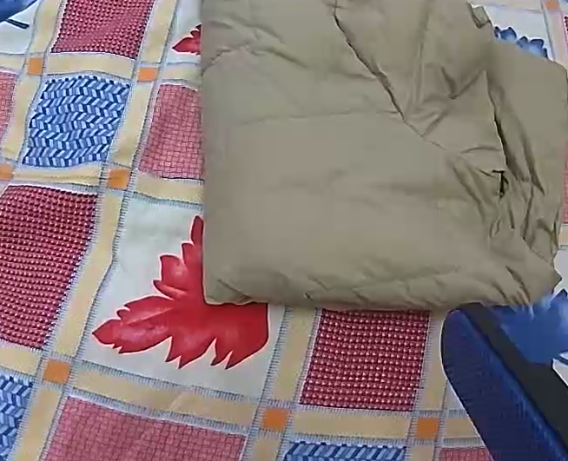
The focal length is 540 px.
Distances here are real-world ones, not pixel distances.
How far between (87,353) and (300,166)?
22.0cm

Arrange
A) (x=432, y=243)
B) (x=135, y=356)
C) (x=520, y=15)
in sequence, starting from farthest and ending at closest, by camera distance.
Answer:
(x=520, y=15) > (x=135, y=356) > (x=432, y=243)

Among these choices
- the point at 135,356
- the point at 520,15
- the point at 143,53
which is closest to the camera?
the point at 135,356

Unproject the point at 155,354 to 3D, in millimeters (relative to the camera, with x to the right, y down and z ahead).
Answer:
(-98, 100, 409)

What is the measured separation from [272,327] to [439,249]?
14.7 centimetres

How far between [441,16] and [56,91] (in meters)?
0.36

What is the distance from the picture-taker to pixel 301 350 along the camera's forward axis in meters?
0.42

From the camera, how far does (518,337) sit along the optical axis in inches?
17.40

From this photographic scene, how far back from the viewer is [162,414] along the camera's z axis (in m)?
0.39

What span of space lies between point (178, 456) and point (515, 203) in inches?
12.78

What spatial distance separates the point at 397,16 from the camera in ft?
1.26

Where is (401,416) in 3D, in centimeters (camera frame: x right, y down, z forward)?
(9.6, 15.0, 40.7)

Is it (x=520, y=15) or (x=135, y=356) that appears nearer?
(x=135, y=356)

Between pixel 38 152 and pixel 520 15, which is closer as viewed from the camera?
pixel 38 152

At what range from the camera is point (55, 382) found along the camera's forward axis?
38.6cm

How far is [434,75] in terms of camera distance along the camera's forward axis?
386mm

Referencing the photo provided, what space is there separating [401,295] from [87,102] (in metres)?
0.33

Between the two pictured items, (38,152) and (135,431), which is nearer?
(135,431)

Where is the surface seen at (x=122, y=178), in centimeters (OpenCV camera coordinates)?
(-13.7, -4.3, 44.2)

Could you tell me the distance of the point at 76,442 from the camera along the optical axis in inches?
14.70

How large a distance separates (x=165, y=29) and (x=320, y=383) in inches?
14.61

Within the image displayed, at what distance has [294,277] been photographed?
0.36 meters

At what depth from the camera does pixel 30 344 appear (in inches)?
15.26
